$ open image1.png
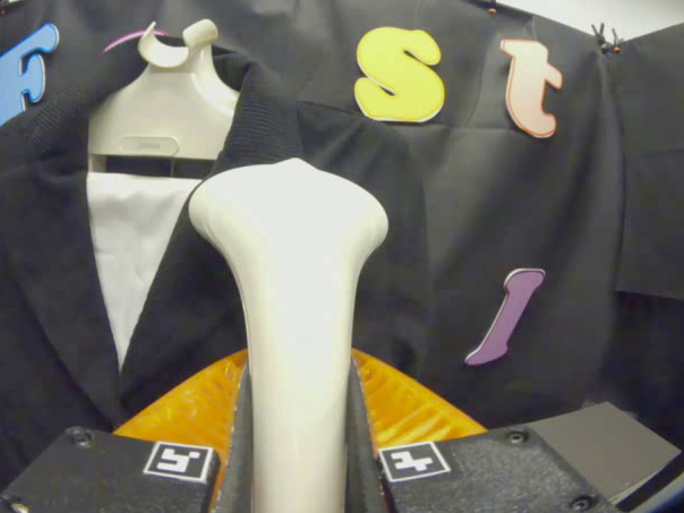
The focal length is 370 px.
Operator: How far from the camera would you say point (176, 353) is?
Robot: Looks like 8.4 inches.
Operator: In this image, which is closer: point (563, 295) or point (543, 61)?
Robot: Point (543, 61), it seems.
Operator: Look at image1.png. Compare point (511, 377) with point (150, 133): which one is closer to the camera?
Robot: It looks like point (150, 133) is nearer.
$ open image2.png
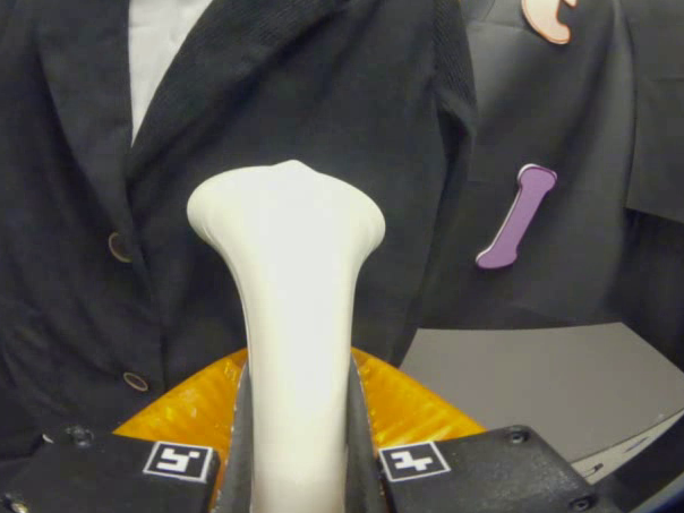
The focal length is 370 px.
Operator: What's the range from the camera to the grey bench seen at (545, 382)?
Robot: Somewhere near 16.2 inches.
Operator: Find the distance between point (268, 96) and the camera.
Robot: Roughly 7.7 inches from the viewpoint.
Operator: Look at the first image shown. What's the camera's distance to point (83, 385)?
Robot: 7.8 inches from the camera.
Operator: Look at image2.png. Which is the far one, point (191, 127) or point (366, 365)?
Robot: The farther one is point (191, 127).
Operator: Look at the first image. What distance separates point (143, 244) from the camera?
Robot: Its depth is about 8.6 inches.
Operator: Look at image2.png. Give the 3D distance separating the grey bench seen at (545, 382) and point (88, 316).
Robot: Looks like 19.9 inches.
